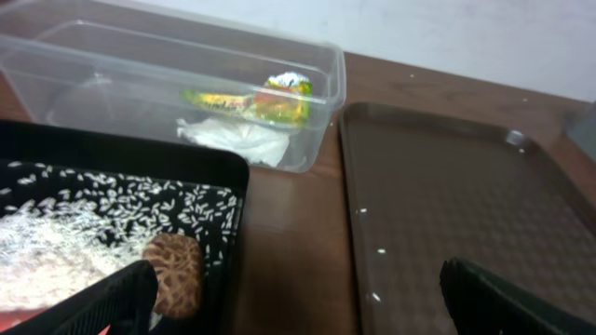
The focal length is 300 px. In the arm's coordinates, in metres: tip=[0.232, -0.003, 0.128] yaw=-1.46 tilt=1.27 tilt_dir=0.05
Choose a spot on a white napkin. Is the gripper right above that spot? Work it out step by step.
White napkin: pixel (240, 138)
Going straight down, the gripper lands: below the image
Gap right in the image ≈ -0.039 m
Gap up in the image ≈ 0.184 m
Image right, in the arm's axes = (cos(yaw), sin(yaw)) = (cos(-1.46), sin(-1.46)) = (0.111, -0.994)
Image up, in the arm's axes = (-sin(yaw), cos(yaw)) = (0.994, 0.111)
Move = gap right * image right + gap up * image up = -0.039 * (0.111, -0.994) + 0.184 * (0.994, 0.111) = (0.179, 0.059) m
Target = tip + move = (0.232, -0.003) + (0.179, 0.059) = (0.411, 0.056) m
Length of the move = sqrt(0.179^2 + 0.059^2) = 0.188 m
Lined up (within 0.02 m)? 0.188 >= 0.02, so no
